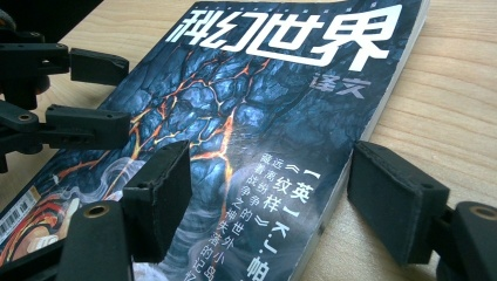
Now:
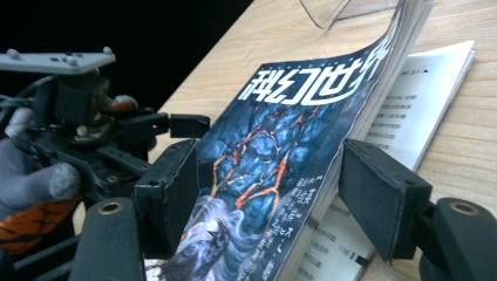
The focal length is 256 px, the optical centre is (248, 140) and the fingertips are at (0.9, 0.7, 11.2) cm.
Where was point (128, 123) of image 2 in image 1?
[0, 50]
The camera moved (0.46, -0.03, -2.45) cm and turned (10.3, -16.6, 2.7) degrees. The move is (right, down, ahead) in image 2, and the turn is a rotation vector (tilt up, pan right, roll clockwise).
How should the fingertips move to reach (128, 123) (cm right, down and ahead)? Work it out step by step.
Same point in image 1: (0, 50)
Lens distortion: small
With the camera's turn undone = (0, 50) rotated by (-10.3, 16.6, -2.7) degrees = (119, 119)
Parallax in x = 119 - 128 = -9 px, too small to triangulate
Depth ~ 22.3 cm
Right of the camera = (x - centre x) * depth / focal length = (128 - 248) * 22.3 / 256 = -10.5 cm
Down from the camera = (y - centre y) * depth / focal length = (123 - 140) * 22.3 / 256 = -1.5 cm
From the fingertips = (right, down, depth) - fingertips = (-10.5, -1.5, 22.3) - (0.9, 0.7, 11.2) = (-11.4, -2.2, 11.1) cm
Between the fingers? no
